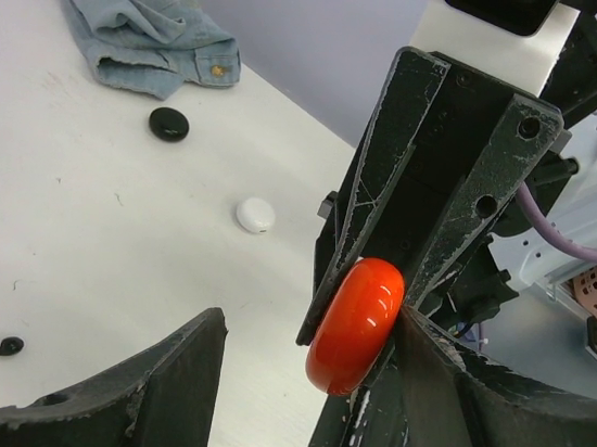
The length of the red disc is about 4.7 centimetres.
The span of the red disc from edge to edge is 2.1 centimetres.
